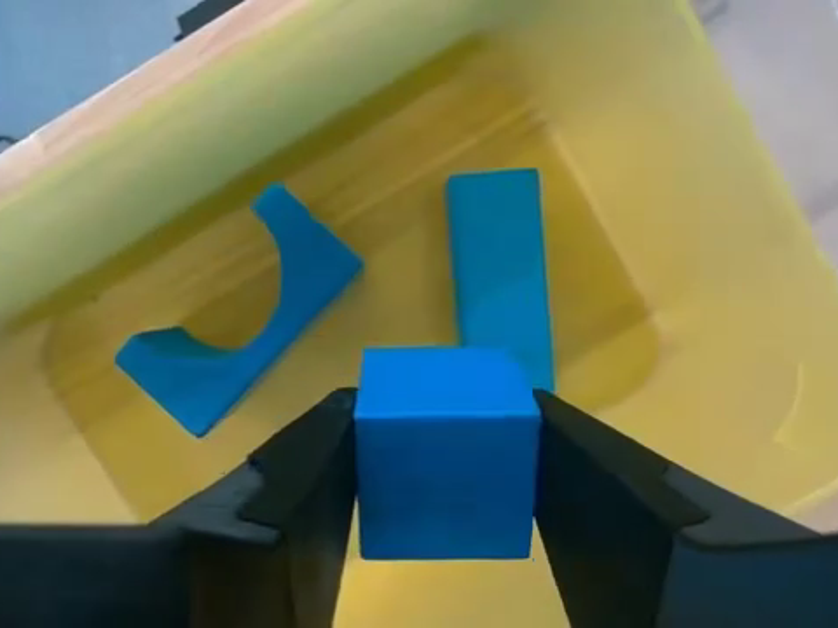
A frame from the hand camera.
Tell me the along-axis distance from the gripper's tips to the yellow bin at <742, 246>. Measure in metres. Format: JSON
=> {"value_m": 0.020}
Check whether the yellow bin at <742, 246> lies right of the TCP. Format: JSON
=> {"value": true}
